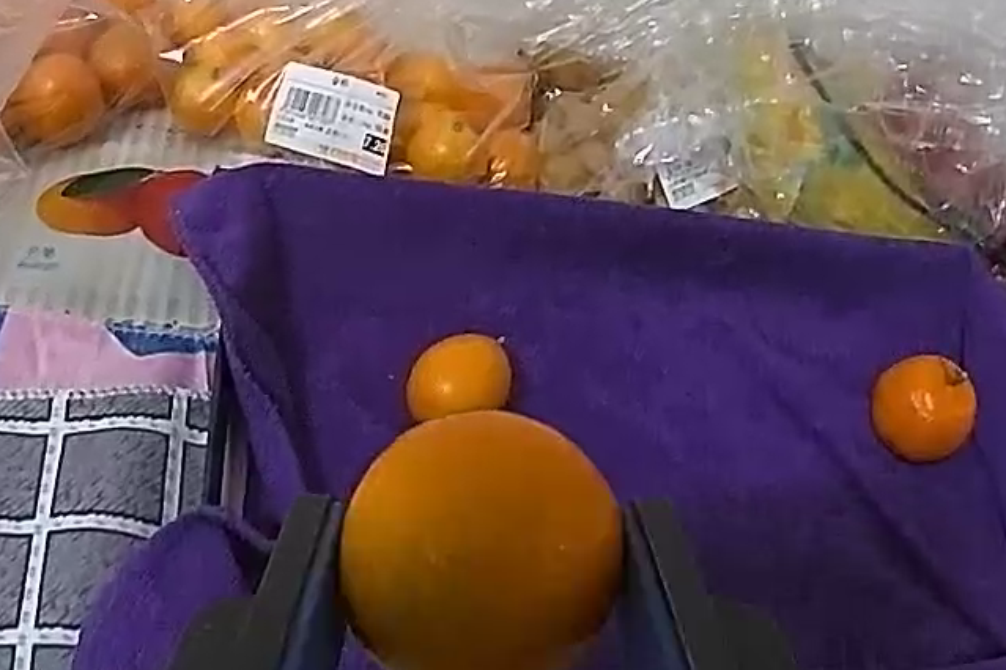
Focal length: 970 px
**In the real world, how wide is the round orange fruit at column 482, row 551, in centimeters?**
3.1

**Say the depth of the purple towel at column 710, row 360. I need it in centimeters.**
37.8

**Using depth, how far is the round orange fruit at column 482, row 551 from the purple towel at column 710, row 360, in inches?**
11.5

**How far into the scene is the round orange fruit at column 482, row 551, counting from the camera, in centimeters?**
10.0

